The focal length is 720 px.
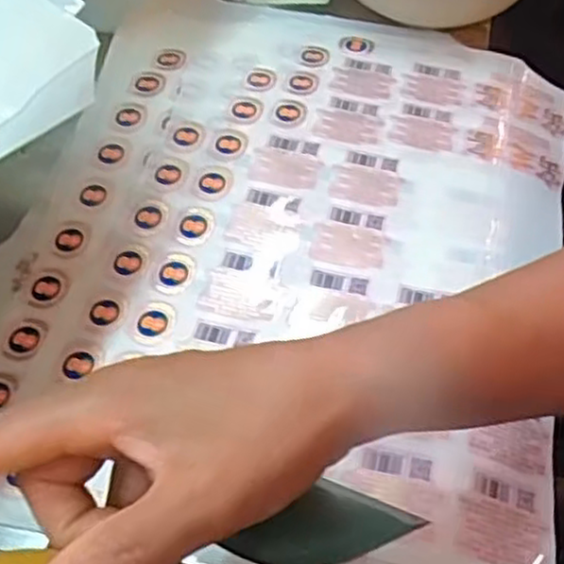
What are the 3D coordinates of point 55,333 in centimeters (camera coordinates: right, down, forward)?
(-12.5, 2.8, 40.8)

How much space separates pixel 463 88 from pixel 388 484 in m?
0.299

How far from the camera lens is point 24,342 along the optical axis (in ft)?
1.330

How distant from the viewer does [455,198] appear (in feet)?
1.464

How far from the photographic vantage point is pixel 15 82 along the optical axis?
14.02 inches

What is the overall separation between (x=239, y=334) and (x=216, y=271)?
0.046 metres

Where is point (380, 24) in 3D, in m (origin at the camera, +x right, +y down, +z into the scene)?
(0.077, -0.202, 0.552)

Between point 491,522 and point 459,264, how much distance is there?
0.148 metres

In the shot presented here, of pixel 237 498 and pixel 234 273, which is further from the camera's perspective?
pixel 234 273

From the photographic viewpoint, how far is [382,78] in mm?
511

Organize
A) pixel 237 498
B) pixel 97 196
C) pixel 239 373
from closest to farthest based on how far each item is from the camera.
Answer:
pixel 237 498
pixel 239 373
pixel 97 196

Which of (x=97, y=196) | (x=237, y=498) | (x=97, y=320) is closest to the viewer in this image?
(x=237, y=498)

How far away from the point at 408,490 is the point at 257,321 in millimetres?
123

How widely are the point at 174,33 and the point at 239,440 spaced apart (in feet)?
1.320

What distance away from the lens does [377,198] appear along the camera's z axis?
0.448 metres

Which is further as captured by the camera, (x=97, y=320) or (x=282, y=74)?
(x=282, y=74)

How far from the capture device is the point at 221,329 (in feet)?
1.321

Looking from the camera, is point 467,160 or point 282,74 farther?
point 282,74

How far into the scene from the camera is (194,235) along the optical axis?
438mm

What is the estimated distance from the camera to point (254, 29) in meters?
0.550

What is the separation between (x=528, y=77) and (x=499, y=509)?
0.327 m

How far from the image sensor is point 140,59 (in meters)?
0.522

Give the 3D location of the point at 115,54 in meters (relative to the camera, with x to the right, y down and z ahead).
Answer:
(-0.120, -0.165, 0.522)
